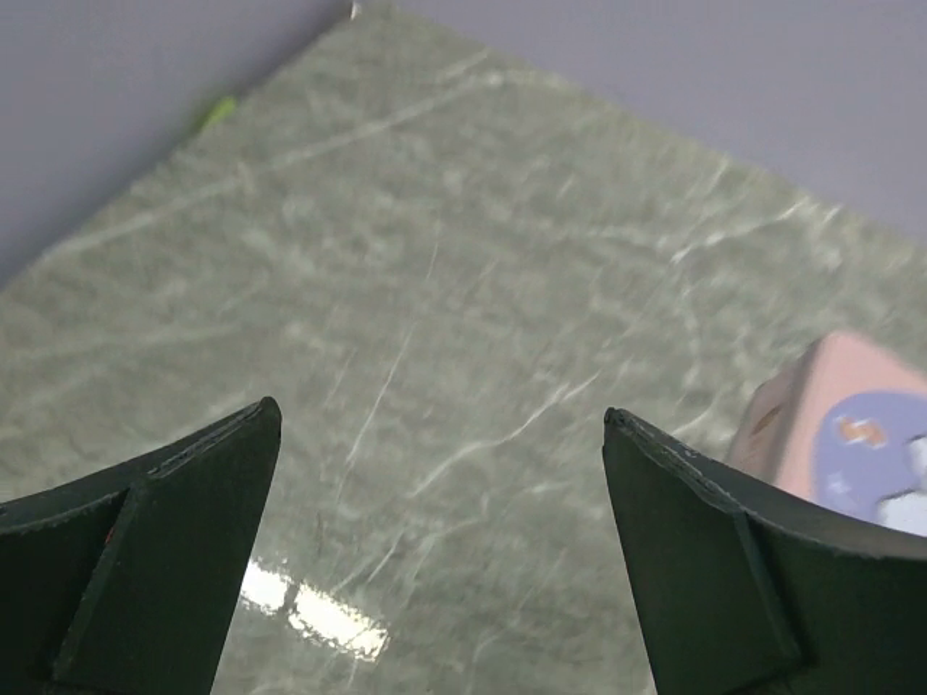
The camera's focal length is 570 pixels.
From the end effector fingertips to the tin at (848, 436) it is 219 millimeters.
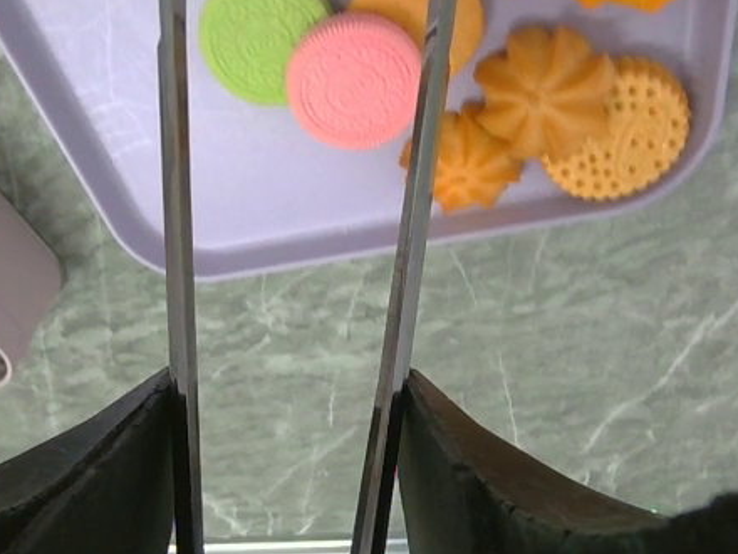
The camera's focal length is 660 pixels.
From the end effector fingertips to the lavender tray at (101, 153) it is 145 millimeters.
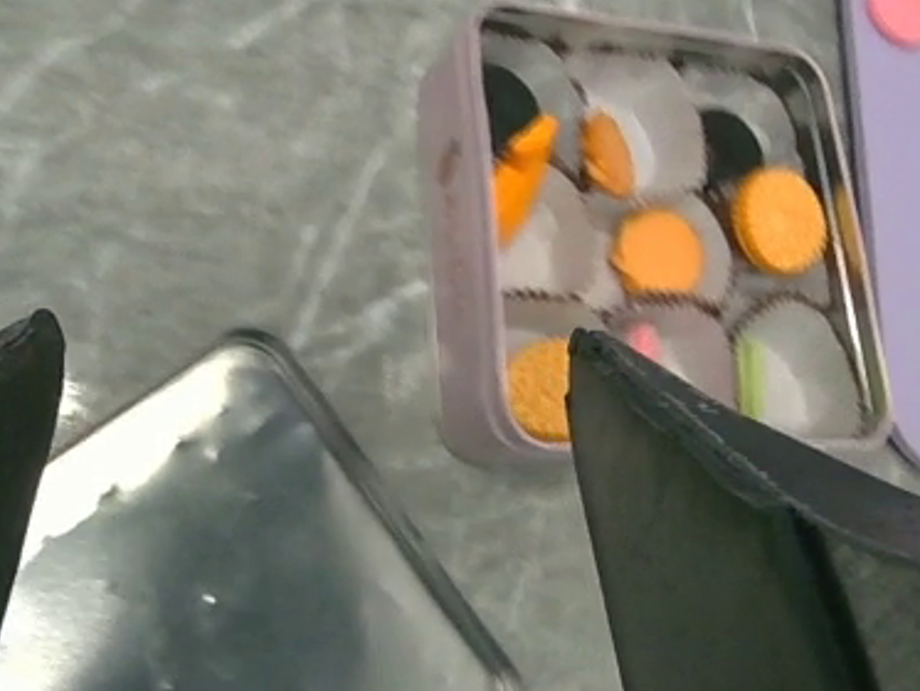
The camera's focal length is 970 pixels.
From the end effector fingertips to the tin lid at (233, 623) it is 230 millimeters.
